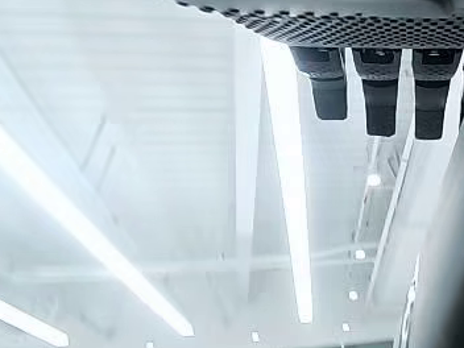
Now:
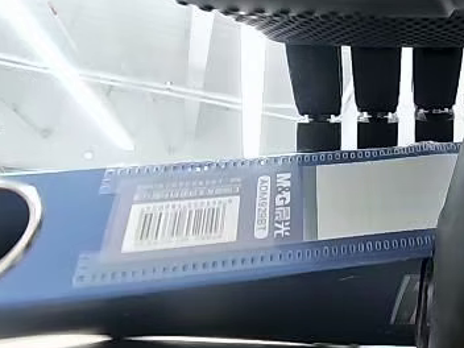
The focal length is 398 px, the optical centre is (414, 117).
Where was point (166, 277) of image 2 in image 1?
out of view
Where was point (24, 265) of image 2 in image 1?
out of view
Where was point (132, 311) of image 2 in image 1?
out of view
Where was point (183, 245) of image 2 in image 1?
out of view
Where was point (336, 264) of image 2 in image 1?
out of view
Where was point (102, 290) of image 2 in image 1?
out of view
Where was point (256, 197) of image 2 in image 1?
out of view
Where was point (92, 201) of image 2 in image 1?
out of view
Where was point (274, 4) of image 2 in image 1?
on the gripper
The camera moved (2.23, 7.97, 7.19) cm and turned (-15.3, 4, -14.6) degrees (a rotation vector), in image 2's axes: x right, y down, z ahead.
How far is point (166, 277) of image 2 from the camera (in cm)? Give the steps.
Match in image 1: out of view, so can't triangulate
Depth: about 10.5 cm
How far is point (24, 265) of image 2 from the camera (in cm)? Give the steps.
Match in image 1: out of view, so can't triangulate
Depth: about 10.5 cm
